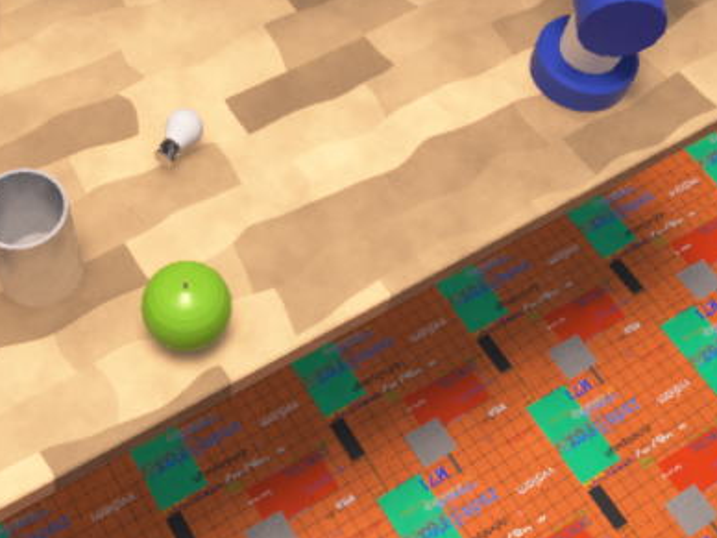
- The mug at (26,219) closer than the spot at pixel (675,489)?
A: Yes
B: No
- A
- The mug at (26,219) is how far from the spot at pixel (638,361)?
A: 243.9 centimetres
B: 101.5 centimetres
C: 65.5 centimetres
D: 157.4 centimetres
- B
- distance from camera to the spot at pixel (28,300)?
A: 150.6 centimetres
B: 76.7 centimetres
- B
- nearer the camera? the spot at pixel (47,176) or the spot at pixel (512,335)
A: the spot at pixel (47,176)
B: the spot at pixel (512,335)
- A
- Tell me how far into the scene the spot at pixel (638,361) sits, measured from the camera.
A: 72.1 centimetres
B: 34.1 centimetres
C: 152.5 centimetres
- C
